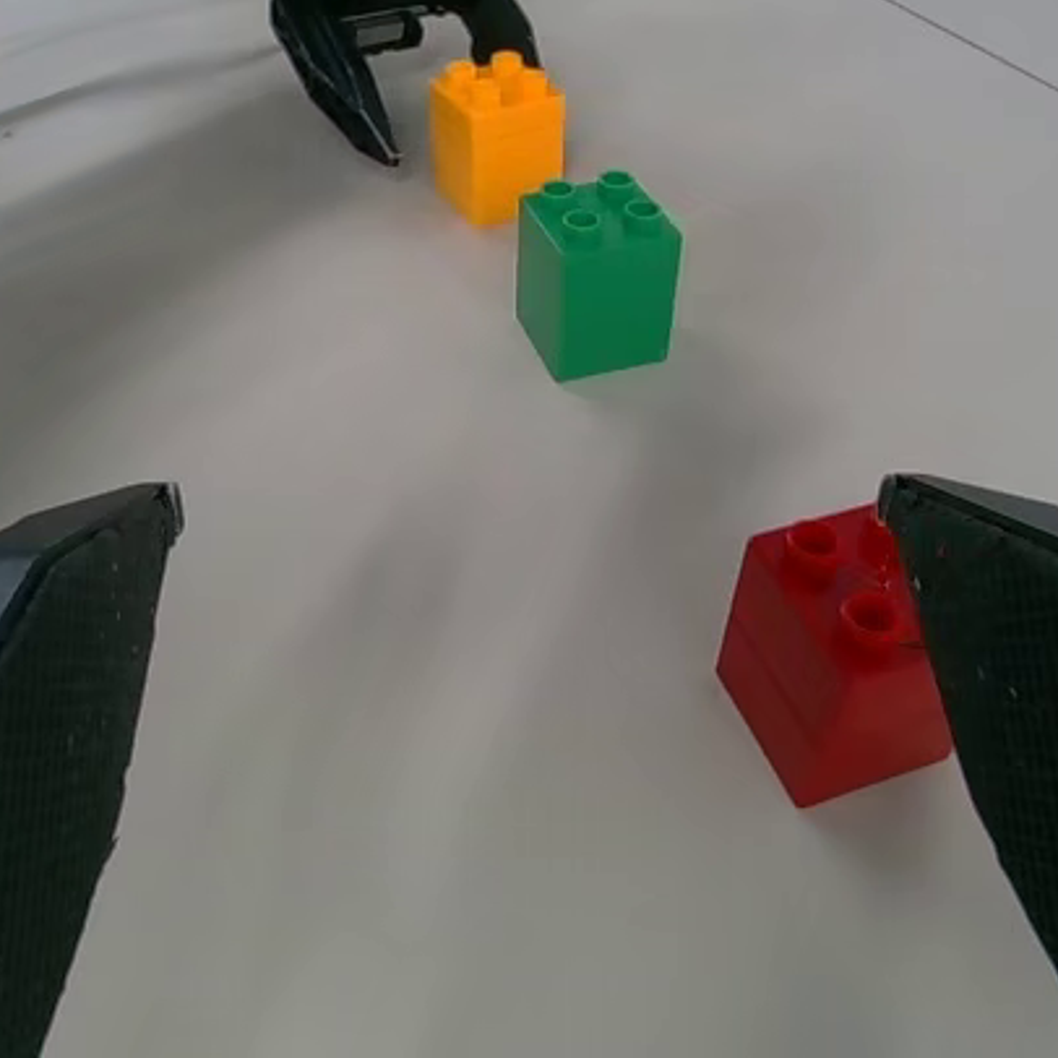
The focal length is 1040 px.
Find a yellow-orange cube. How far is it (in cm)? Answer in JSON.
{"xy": [499, 118], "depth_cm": 30.1}
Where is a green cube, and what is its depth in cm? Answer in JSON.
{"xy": [598, 243], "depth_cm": 24.6}
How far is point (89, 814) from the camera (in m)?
0.077
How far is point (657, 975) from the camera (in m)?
0.158
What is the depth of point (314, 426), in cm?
25.6
